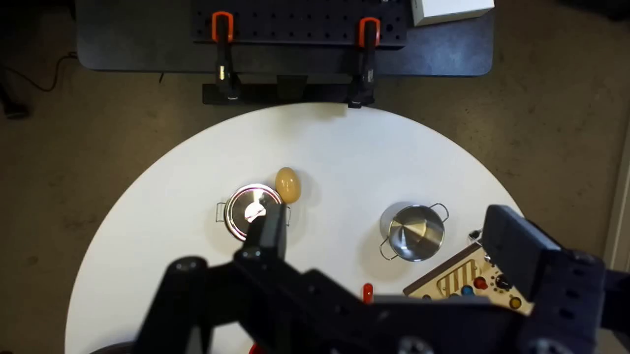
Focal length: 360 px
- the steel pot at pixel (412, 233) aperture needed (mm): 111
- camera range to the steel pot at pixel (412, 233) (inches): 23.6
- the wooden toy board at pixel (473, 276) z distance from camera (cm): 65.7
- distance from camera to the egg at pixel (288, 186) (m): 0.602
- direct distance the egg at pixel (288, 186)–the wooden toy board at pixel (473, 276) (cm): 37.4
